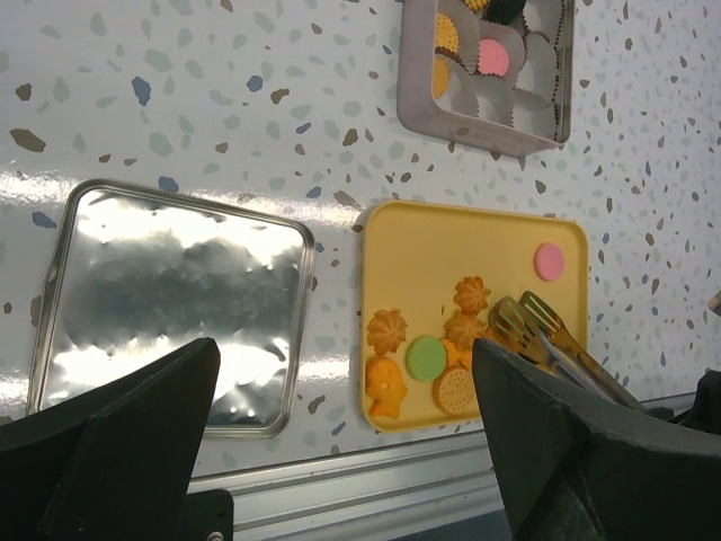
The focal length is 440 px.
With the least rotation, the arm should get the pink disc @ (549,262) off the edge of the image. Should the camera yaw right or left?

left

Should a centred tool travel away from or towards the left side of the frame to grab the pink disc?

away from

